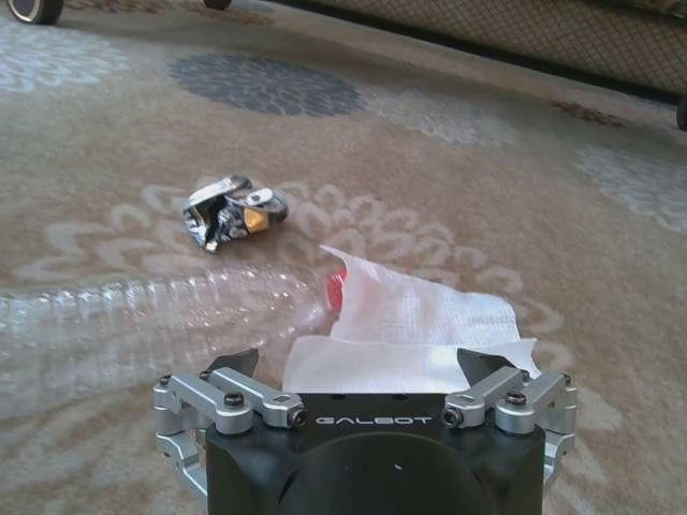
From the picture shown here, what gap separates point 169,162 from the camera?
47.5 cm

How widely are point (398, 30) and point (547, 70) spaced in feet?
1.990

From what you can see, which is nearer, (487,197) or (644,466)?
(644,466)

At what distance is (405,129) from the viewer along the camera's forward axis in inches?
28.61

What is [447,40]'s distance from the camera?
1662 millimetres

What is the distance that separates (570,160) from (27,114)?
843 millimetres

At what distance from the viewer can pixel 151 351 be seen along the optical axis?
9.74 inches

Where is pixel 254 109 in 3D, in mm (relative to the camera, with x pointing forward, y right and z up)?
(668, -133, 240)

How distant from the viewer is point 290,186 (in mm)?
484

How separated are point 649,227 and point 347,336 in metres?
0.529

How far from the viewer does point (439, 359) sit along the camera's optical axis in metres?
0.295

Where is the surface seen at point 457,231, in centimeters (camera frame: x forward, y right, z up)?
(47.3, 13.4, 3.3)

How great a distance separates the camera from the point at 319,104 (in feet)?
2.461

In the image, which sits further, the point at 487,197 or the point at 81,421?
the point at 487,197

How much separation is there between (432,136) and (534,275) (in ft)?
1.222

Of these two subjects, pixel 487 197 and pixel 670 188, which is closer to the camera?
pixel 487 197

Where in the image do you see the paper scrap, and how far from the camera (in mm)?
(419, 333), 315 mm

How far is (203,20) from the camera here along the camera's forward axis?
116.4 centimetres
